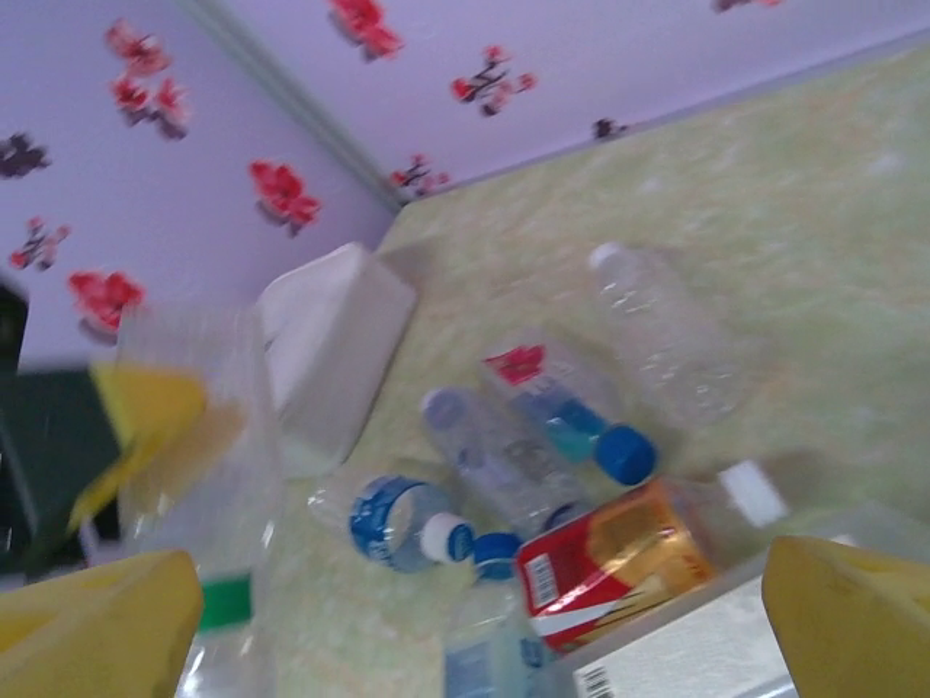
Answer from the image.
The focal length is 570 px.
Query: To turn away from the blue cap at (625, 454), should the wrist camera pan left or right?
a. left
b. right
Result: a.
Query: Compared with panning left, does panning the camera right carry more or less chance of the blue cap at (625, 454) blocking the middle of the view?
a. less
b. more
Result: b.
